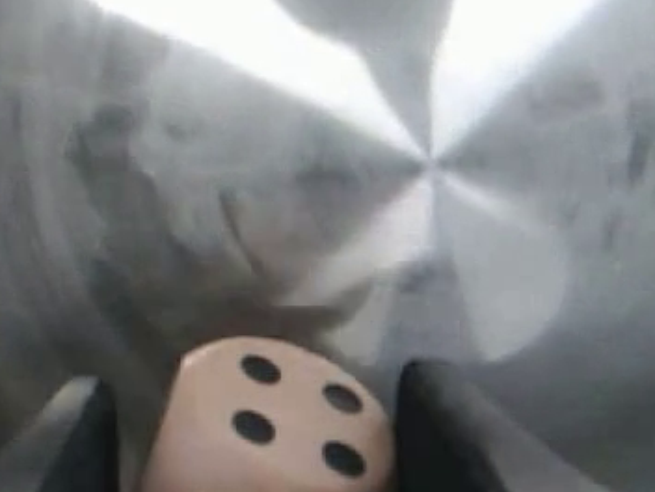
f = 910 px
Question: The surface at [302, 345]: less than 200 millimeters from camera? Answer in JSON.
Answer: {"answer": true}

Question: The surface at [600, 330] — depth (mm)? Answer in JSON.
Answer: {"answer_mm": 150}

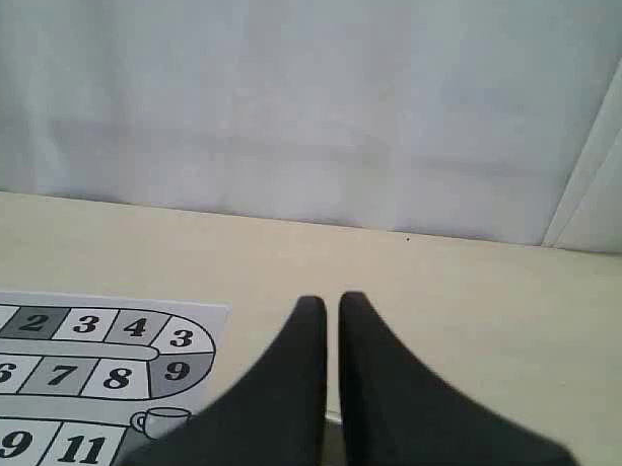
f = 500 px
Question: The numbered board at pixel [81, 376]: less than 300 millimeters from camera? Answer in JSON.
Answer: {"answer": false}

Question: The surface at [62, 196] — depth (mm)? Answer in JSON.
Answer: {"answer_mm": 738}

